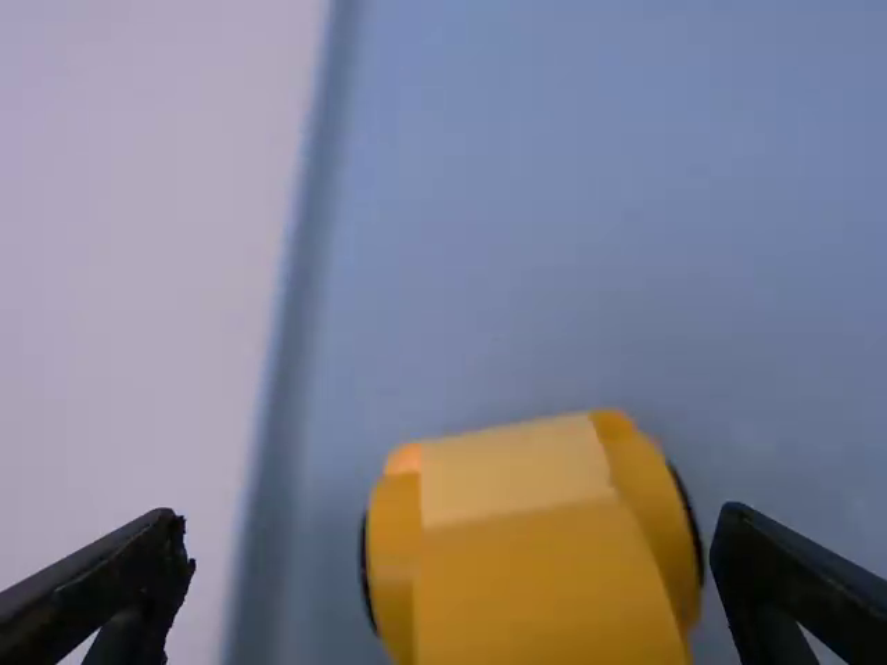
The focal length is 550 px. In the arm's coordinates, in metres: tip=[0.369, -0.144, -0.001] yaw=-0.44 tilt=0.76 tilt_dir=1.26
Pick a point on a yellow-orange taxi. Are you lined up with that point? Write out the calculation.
Yellow-orange taxi: pixel (539, 583)
Going straight down, the gripper lands at: (449, 538)
Error right in the image: about 0.015 m
Error up in the image: about -0.006 m
Image right, in the arm's axes = (cos(yaw), sin(yaw)) = (cos(-0.44), sin(-0.44)) = (0.905, -0.426)
Image up, in the arm's axes = (-sin(yaw), cos(yaw)) = (0.426, 0.905)
Move = error right * image right + error up * image up = 0.015 * (0.905, -0.426) + (-0.006) * (0.426, 0.905) = (0.011, -0.012) m
Goal = tip + move = (0.369, -0.144) + (0.011, -0.012) = (0.380, -0.156) m
Length of the move = sqrt(0.011^2 + (-0.012)^2) = 0.016 m
Lined up (within 0.02 m)? 0.016 < 0.02, so yes
